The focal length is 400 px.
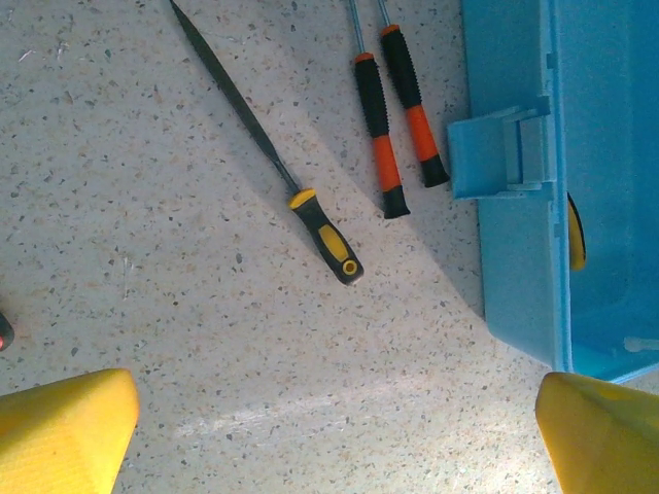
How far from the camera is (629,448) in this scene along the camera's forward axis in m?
0.065

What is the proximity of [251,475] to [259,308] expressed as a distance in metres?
0.103

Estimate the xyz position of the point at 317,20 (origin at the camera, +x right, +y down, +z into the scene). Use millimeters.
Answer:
(-7, -126, 222)

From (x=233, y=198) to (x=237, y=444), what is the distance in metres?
0.144

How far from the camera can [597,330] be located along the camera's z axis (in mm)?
272

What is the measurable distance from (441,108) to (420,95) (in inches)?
0.95

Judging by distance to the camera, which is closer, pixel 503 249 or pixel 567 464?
pixel 567 464

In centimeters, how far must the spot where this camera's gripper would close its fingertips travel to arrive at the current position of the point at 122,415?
4.8

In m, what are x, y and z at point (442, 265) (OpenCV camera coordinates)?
(0.074, 0.012, 0.263)

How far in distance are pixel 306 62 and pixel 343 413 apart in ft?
0.694

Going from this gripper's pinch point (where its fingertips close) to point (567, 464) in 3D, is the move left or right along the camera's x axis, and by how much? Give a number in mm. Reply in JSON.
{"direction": "right", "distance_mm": 48}

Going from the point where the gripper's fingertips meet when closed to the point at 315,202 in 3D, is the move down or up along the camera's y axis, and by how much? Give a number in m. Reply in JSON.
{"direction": "up", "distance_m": 0.059}

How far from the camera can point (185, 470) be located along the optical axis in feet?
0.744

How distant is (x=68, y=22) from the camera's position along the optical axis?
0.187 meters

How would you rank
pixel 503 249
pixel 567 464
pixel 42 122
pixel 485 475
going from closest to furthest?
pixel 567 464, pixel 42 122, pixel 503 249, pixel 485 475

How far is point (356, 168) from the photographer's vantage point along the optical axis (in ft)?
0.780

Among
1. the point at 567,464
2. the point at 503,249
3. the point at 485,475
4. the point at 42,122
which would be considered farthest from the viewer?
the point at 485,475

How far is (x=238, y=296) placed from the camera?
225mm

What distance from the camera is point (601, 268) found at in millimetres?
301

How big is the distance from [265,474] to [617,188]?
318 mm

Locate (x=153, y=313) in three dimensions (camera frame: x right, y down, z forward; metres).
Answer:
(-0.094, 0.036, 0.213)

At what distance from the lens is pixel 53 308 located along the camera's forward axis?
0.650ft

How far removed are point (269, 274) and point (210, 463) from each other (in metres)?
0.116

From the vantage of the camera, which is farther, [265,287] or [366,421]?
[366,421]

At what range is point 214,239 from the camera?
0.218m

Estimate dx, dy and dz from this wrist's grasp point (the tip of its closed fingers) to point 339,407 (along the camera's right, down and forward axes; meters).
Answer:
(0.005, 0.067, 0.158)

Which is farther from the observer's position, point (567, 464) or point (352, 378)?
point (352, 378)
